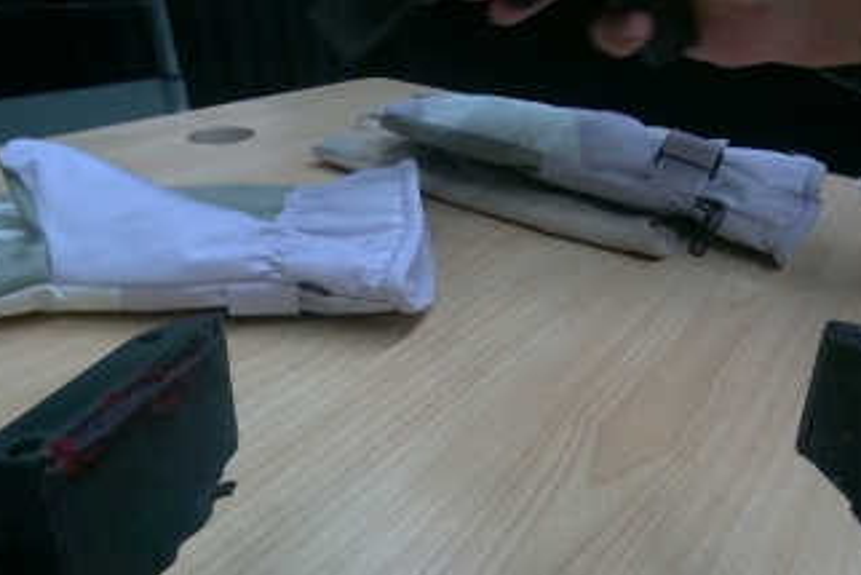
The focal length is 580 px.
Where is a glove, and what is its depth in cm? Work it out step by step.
Location: (672, 175)
Edges: (444, 94), (815, 217)
Apparent span = √((815 − 444)² + (217 − 94)²) = 391 px
True span ≈ 21.0 cm
Distance from the camera = focal length × true span ÷ apparent span = 580 × 21.0 ÷ 391 = 31.2 cm
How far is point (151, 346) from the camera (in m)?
0.075
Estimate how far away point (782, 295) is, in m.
0.266
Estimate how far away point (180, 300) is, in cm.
22.4
